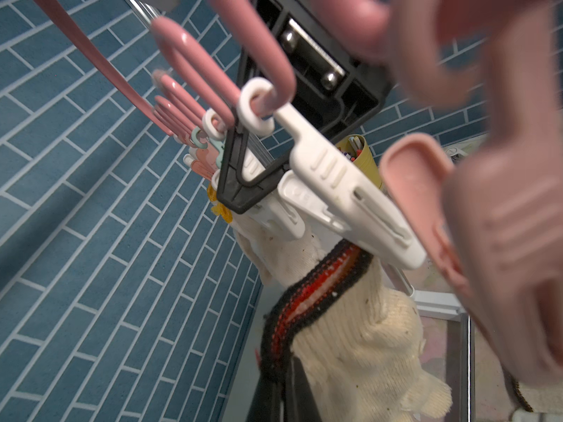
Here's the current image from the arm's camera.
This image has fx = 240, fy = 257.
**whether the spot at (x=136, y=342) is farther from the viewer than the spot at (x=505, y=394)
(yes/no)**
Yes.

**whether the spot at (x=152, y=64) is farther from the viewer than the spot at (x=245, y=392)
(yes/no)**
Yes.

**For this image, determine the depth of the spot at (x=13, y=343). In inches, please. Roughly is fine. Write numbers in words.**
Twelve inches.

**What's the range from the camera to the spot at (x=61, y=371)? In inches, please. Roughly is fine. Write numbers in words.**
Fourteen inches.

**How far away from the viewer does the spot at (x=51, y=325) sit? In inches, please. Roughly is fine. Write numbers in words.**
Fourteen inches.

